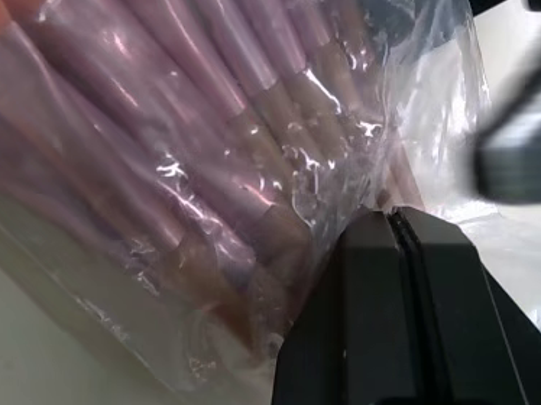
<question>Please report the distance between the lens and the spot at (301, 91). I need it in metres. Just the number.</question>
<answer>0.09</answer>
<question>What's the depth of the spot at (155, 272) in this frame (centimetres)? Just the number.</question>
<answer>8</answer>
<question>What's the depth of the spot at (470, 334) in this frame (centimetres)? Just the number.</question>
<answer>6</answer>
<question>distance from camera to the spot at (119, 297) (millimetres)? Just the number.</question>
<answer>77</answer>
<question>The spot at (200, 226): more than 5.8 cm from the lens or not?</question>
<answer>Yes</answer>
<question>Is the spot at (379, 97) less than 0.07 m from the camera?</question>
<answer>No</answer>
